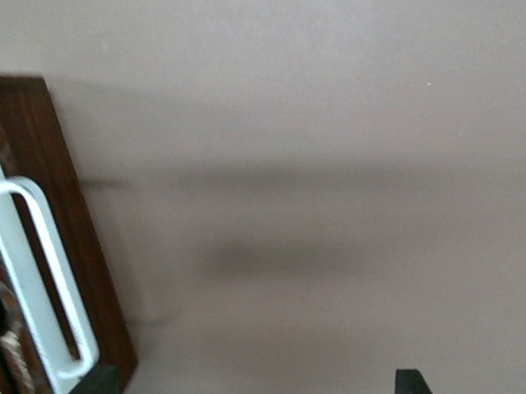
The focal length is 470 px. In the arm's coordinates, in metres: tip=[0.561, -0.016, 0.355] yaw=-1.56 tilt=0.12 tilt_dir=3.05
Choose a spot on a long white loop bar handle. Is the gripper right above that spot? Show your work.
Long white loop bar handle: pixel (63, 371)
Going straight down, the gripper lands at: (278, 155)
Error right in the image ≈ -0.187 m
Error up in the image ≈ -0.158 m
Image right, in the arm's axes = (cos(yaw), sin(yaw)) = (cos(-1.56), sin(-1.56)) = (0.011, -1.000)
Image up, in the arm's axes = (-sin(yaw), cos(yaw)) = (1.000, 0.011)
Move = error right · image right + error up · image up = -0.187 · (0.011, -1.000) + (-0.158) · (1.000, 0.011) = (-0.160, 0.185) m
New position = tip + move = (0.561, -0.016) + (-0.160, 0.185) = (0.401, 0.169) m
Distance to move = √((-0.160)² + 0.185²) = 0.245 m
Lined up (within 0.02 m)? 0.245 ≥ 0.02, so no
